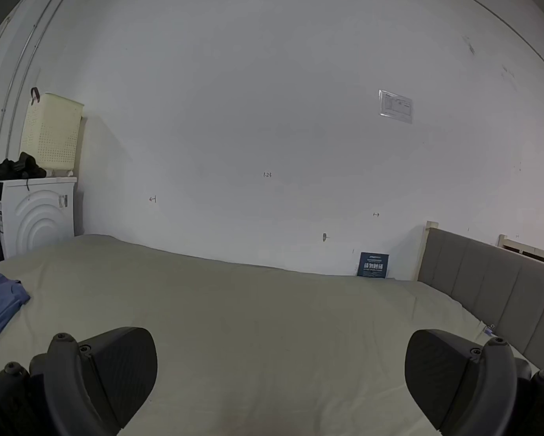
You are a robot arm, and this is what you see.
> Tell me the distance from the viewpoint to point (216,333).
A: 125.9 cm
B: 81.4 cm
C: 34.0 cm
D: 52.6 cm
D: 52.6 cm
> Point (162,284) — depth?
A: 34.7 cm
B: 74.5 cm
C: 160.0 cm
B: 74.5 cm
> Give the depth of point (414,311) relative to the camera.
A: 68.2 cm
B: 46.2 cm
A: 68.2 cm
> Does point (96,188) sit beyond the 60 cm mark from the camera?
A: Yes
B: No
A: Yes
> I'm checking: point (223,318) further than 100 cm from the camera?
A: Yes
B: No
B: No
